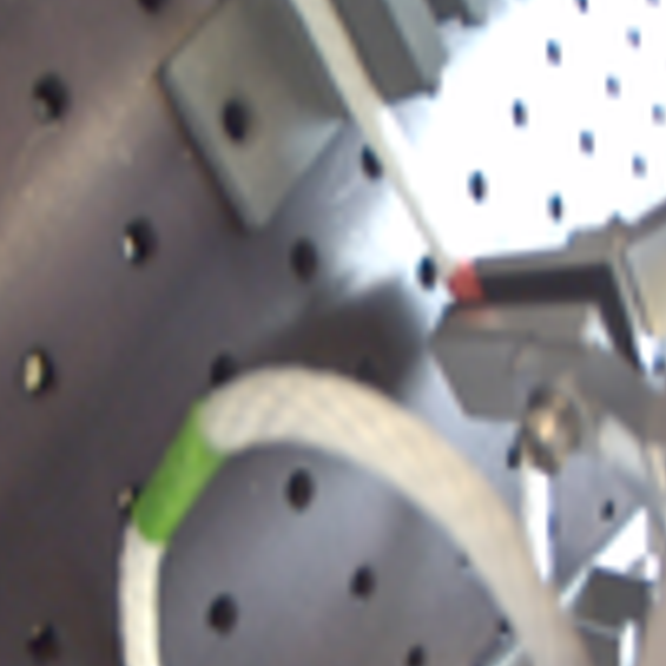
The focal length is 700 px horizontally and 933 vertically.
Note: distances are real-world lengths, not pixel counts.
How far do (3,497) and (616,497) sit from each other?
184 millimetres

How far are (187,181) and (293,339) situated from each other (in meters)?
0.032

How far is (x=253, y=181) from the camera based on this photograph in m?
0.126

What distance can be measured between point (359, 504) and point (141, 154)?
0.071 m

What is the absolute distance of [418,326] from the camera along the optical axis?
156 millimetres

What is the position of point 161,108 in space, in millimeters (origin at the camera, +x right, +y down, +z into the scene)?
(-30, -30, 118)

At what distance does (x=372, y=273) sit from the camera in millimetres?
148

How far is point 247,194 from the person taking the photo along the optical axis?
12.5 cm

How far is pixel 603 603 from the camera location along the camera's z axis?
7.66 inches

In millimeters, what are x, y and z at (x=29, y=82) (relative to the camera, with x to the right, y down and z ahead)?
(-50, -31, 103)

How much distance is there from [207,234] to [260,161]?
1.4cm

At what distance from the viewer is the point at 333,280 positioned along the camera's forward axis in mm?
141

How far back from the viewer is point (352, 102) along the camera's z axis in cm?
12.7

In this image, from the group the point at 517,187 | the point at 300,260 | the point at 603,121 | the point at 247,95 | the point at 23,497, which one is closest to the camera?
the point at 23,497

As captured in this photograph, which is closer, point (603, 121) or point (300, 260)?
point (300, 260)

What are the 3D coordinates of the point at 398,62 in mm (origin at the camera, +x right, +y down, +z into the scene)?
(12, -36, 120)

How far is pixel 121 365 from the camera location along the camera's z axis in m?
0.115

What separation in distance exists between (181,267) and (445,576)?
0.087m

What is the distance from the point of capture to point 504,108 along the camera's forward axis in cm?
17.5

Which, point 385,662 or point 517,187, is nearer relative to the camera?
point 385,662

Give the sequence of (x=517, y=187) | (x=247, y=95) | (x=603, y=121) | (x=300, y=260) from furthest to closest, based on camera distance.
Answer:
(x=603, y=121), (x=517, y=187), (x=300, y=260), (x=247, y=95)

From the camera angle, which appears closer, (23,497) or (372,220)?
(23,497)

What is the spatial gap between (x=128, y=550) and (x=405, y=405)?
0.222ft
